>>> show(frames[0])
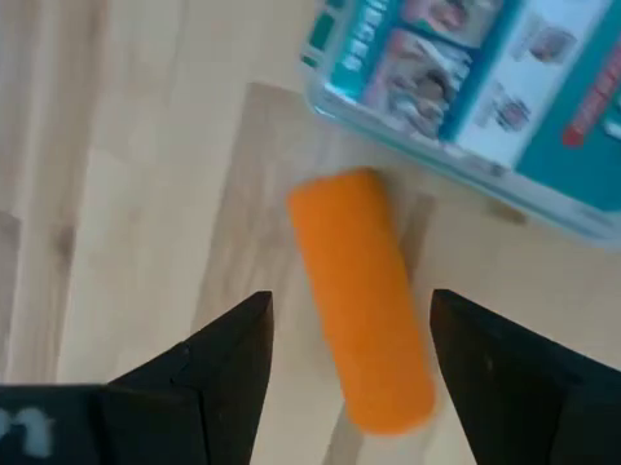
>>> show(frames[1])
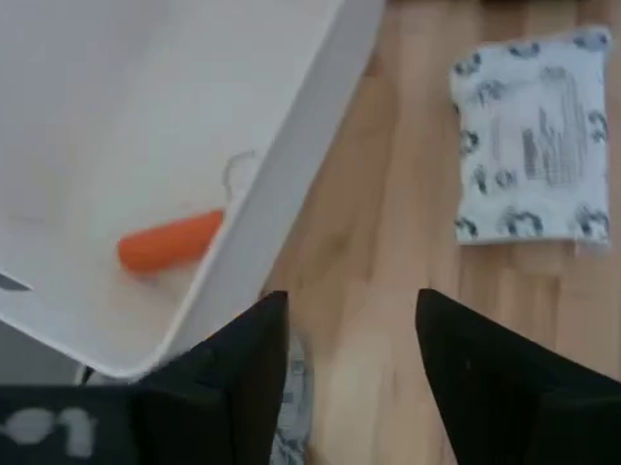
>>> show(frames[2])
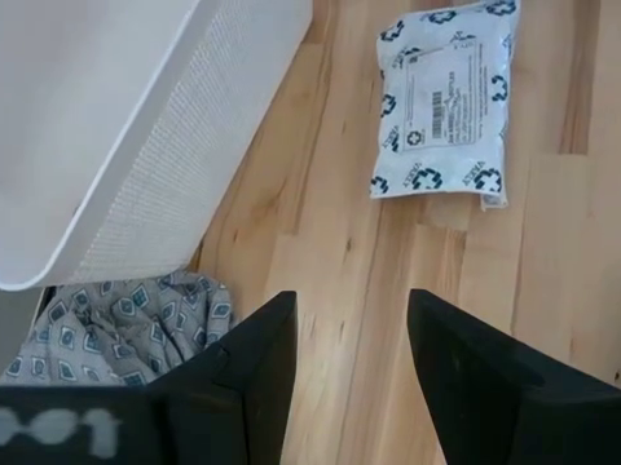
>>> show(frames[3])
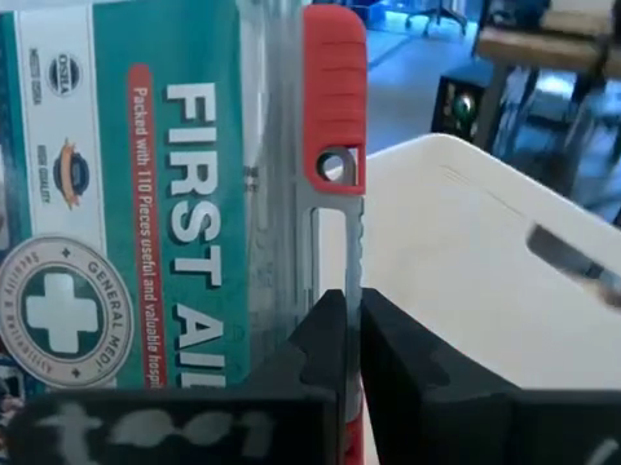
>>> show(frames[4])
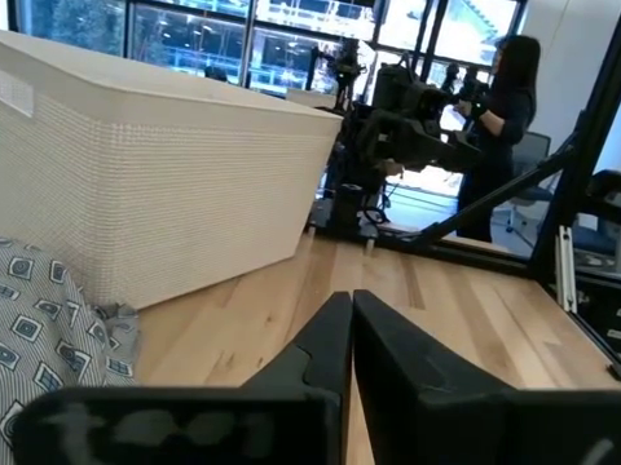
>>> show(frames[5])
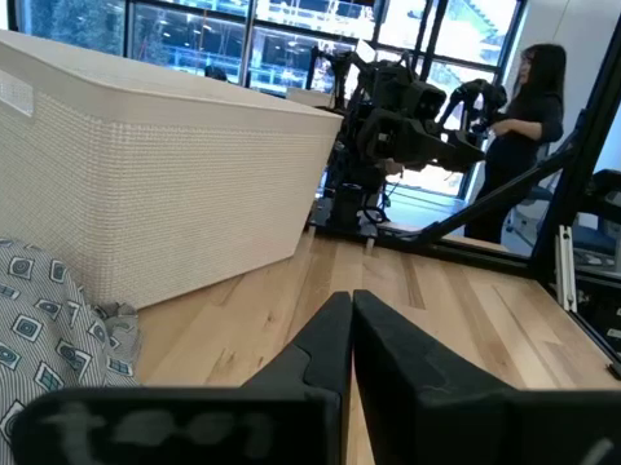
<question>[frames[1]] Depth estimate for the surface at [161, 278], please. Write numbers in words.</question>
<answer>Sixteen inches.</answer>
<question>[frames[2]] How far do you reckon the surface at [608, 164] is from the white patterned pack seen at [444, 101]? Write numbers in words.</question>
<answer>Six inches.</answer>
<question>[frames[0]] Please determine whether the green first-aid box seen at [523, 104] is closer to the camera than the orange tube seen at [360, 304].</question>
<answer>Yes.</answer>
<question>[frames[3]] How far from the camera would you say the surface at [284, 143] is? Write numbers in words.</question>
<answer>Four inches.</answer>
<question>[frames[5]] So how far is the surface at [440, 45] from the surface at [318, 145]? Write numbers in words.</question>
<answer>One hundred forty-eight inches.</answer>
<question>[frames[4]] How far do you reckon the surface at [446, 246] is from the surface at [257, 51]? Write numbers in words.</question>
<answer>One hundred forty-six inches.</answer>
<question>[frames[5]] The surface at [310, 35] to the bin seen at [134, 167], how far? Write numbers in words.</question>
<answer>One hundred fifty-six inches.</answer>
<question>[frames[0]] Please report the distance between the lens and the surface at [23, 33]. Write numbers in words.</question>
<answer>Ten inches.</answer>
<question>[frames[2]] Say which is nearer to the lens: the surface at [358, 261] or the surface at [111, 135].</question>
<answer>The surface at [358, 261].</answer>
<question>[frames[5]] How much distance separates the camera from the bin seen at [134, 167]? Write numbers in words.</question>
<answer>Thirteen inches.</answer>
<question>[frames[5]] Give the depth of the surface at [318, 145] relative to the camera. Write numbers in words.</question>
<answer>Twenty-two inches.</answer>
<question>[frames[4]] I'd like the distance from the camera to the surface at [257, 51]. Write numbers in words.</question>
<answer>One hundred fifty-seven inches.</answer>
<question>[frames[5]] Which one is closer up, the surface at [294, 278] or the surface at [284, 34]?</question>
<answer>The surface at [294, 278].</answer>
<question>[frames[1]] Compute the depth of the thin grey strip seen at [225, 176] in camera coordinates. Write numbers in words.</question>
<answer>Seventeen inches.</answer>
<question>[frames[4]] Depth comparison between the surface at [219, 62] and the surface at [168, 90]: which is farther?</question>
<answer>The surface at [219, 62].</answer>
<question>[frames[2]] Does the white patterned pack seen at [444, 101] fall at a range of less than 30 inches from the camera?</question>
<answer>Yes.</answer>
